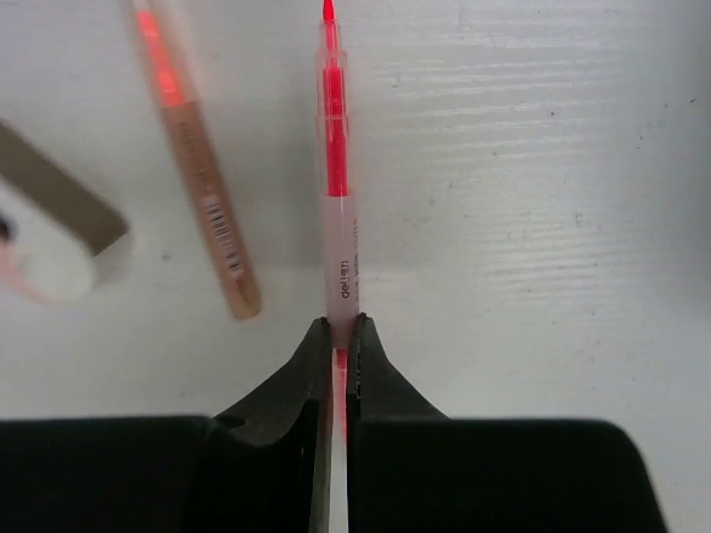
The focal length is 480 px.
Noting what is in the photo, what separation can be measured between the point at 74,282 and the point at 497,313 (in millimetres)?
145

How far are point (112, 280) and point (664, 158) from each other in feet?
0.645

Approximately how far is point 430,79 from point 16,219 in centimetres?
13.0

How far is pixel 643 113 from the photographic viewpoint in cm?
14.7

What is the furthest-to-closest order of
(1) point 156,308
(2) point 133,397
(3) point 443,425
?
(2) point 133,397 > (1) point 156,308 > (3) point 443,425

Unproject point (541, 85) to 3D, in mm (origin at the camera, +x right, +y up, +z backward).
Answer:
(57, 55, -145)

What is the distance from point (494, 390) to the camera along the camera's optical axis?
0.195m

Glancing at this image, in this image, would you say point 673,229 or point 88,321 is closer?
point 673,229

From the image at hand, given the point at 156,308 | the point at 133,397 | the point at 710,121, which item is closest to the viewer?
the point at 710,121

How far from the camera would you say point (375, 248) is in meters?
0.170

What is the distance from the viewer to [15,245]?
14.6 centimetres

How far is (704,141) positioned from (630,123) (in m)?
0.025

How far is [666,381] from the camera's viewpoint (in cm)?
19.0

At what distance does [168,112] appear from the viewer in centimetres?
14.8

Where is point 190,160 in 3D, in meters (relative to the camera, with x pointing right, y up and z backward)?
(-0.052, 0.034, -0.152)

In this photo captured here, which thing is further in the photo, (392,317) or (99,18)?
(392,317)

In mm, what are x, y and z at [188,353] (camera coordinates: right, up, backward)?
(-67, -35, -193)

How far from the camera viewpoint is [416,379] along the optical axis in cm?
19.4

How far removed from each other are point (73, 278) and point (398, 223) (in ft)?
0.346

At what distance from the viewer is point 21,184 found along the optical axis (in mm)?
143

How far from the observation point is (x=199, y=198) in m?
0.156

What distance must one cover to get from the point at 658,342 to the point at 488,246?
8.1 centimetres
